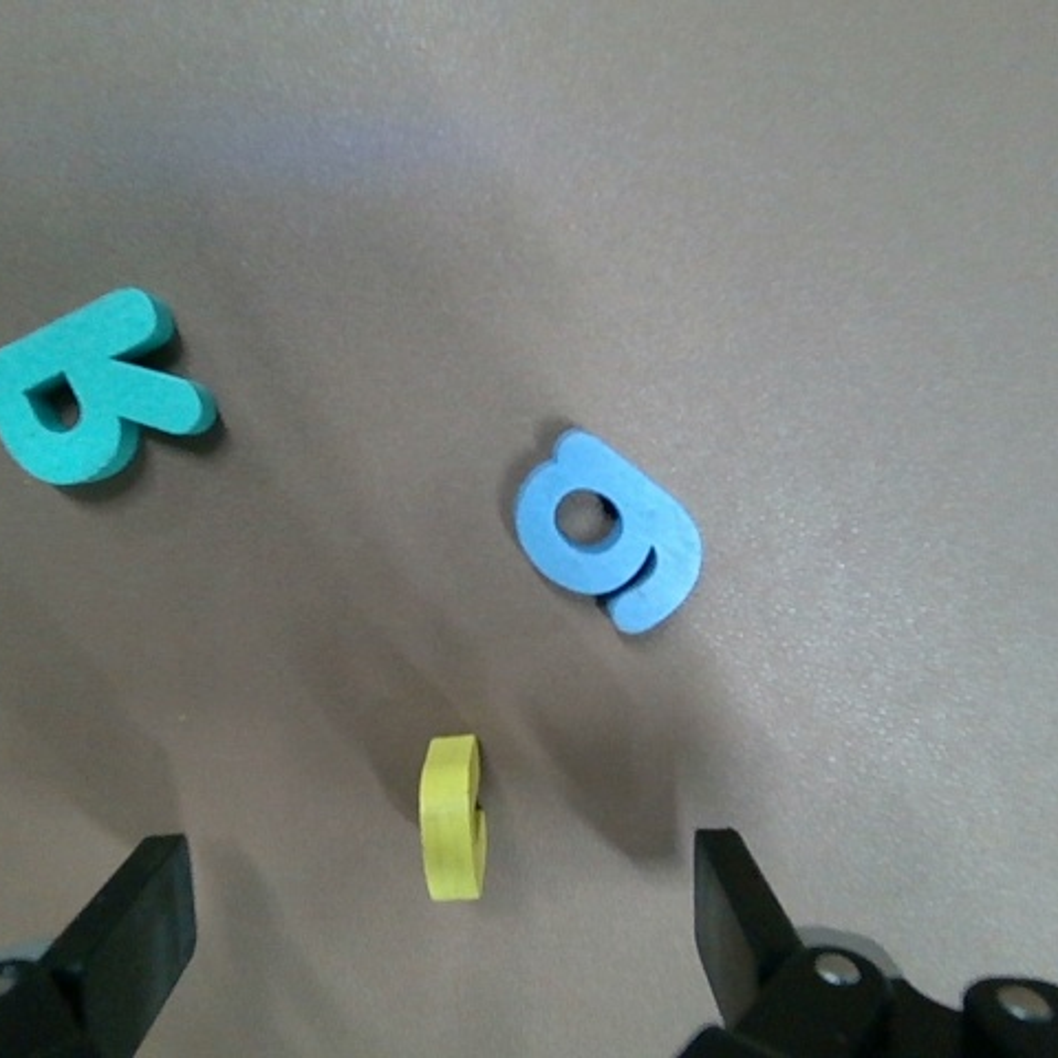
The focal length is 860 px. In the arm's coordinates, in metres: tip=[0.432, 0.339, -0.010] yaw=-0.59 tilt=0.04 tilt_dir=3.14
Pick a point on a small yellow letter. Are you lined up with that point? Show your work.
Small yellow letter: pixel (455, 818)
Where the gripper would land: (444, 842)
Gap right in the image ≈ 0.005 m
Gap up in the image ≈ 0.019 m
Image right, in the arm's axes = (cos(yaw), sin(yaw)) = (cos(-0.59), sin(-0.59)) = (0.831, -0.556)
Image up, in the arm's axes = (-sin(yaw), cos(yaw)) = (0.556, 0.831)
Move = gap right · image right + gap up · image up = 0.005 · (0.831, -0.556) + 0.019 · (0.556, 0.831) = (0.015, 0.013) m
Goal = tip + move = (0.432, 0.339) + (0.015, 0.013) = (0.447, 0.352) m
Length of the move = √(0.015² + 0.013²) = 0.01985 m
Lined up (within 0.02 m)? 0.01985 < 0.02, so yes
